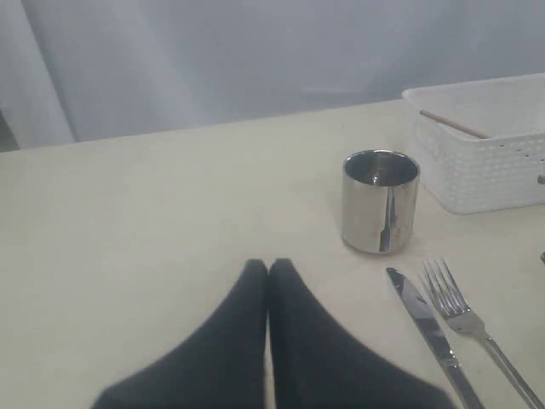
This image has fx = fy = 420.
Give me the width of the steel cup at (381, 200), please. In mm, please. 64 mm.
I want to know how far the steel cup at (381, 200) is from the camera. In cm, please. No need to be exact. 36 cm.
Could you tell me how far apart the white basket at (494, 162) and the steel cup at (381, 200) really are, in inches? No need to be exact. 5 in.
